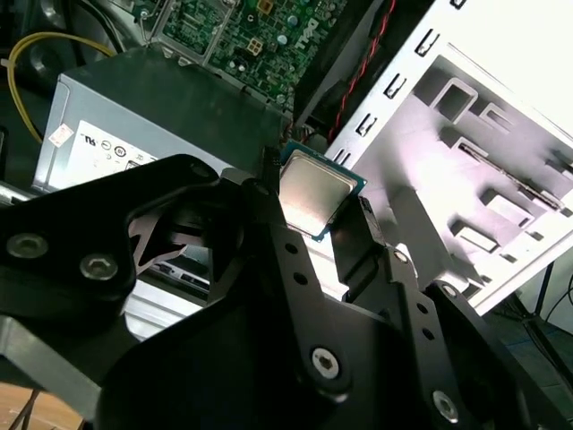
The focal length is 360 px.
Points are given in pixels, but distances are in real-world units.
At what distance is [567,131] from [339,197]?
1.071 ft

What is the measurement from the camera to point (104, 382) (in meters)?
0.06

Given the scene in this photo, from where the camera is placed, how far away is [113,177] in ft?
0.29

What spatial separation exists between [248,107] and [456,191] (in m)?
0.24

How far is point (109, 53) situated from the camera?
286 millimetres

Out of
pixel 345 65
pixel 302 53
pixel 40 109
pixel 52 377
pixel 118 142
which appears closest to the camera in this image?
pixel 52 377

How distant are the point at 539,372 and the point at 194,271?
2.37m

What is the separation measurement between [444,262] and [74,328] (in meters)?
0.26

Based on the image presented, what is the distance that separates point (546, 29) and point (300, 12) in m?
0.21

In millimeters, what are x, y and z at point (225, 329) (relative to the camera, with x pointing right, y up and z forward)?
(-12, -23, 69)

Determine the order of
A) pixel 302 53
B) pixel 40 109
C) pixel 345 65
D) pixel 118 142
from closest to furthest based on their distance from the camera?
pixel 345 65
pixel 118 142
pixel 302 53
pixel 40 109

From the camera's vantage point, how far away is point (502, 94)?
0.33 metres

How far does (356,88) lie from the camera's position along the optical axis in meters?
0.18

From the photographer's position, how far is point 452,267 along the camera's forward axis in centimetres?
27.0

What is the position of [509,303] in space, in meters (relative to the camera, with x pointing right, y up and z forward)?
(0.813, -0.328, 1.272)

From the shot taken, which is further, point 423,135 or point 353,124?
point 423,135

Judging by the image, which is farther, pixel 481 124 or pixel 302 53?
pixel 481 124

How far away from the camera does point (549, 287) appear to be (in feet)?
4.58

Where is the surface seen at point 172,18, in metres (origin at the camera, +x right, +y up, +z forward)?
(-0.094, 0.162, 0.292)

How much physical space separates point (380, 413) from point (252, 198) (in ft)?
0.21

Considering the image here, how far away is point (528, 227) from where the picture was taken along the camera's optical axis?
1.348 ft

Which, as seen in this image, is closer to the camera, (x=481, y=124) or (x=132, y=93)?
(x=132, y=93)

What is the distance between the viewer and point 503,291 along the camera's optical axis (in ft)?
1.53
